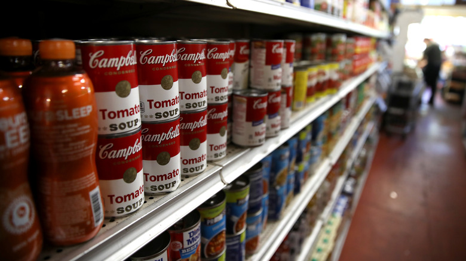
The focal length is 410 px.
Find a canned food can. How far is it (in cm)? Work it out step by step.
Pixel: (113, 83)
Opposite edges: (104, 42), (123, 132)
Size in the image = sqrt((123 - 104)^2 + (132 - 42)^2) = 92 px
Actual size ≈ 10.6 cm
Distance = focal length * actual size / size in the image = 410 * 10.6 / 92 = 47.2 cm
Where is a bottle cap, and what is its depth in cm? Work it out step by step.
Pixel: (57, 49)
Opposite edges: (39, 49), (74, 50)
Size in the image = sqrt((74 - 39)^2 + (50 - 49)^2) = 35 px
Actual size ≈ 3.5 cm
Distance = focal length * actual size / size in the image = 410 * 3.5 / 35 = 41.0 cm
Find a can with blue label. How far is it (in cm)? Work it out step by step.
Pixel: (212, 226)
Opposite edges: (211, 258), (217, 192)
Size in the image = sqrt((217 - 211)^2 + (258 - 192)^2) = 66 px
Actual size ≈ 11.3 cm
Distance = focal length * actual size / size in the image = 410 * 11.3 / 66 = 70.2 cm
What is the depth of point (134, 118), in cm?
49.3
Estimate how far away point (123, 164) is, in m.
0.492
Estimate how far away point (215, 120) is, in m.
0.675
